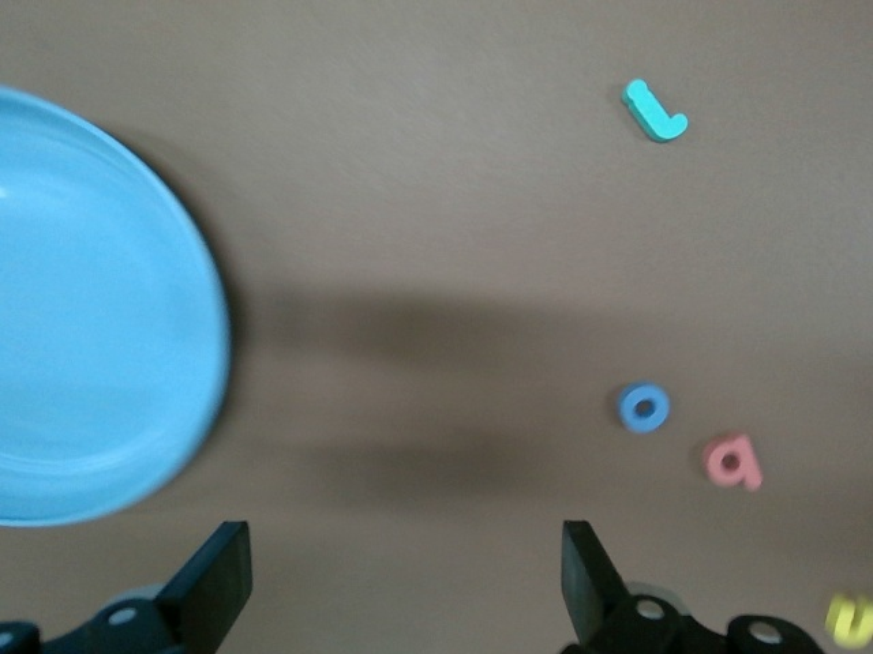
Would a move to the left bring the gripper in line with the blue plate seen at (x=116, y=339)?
Yes

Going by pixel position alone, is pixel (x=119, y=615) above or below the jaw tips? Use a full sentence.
Pixel (x=119, y=615) appears below the jaw tips in the picture.

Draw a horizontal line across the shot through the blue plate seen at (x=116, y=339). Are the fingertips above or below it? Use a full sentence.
The fingertips appear below the blue plate seen at (x=116, y=339) in the shot.

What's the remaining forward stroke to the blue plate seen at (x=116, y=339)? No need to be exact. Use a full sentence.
Depth-wise, along the approach, the blue plate seen at (x=116, y=339) lies in front of the fingers by 4 in.

